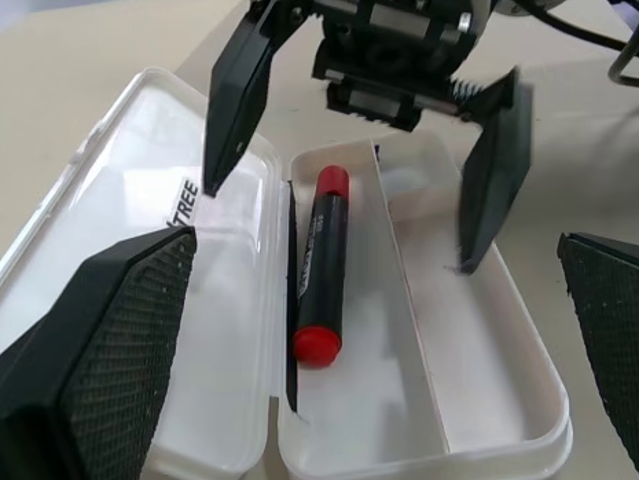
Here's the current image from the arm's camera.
How far away from the viewer does pixel (238,394) sit? In cm, please. -> That's 17.6 centimetres.
Please tell me the depth of pixel (403,179) as seen from the camera. In cm, please. -> I'd say 28.0 centimetres.
Pixel (362,355) — depth? In cm, please. -> Maybe 19.9 centimetres.
Estimate, in the real 3D scene, the distance from pixel (238,394) to pixel (462,468). In cm, please. -> It comes to 7.1 centimetres.
If I'm looking through this camera, how far away is pixel (381,322)? In cm, please. -> Roughly 20.8 centimetres from the viewpoint.
